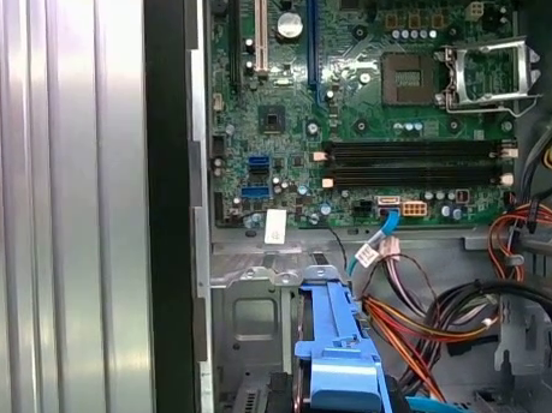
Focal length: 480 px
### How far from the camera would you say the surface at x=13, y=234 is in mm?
407 mm

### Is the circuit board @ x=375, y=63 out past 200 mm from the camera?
Yes

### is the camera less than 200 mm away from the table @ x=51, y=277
No

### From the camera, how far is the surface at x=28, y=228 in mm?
407 mm

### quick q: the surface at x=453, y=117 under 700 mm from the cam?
Yes

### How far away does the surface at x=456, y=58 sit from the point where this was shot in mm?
370 mm

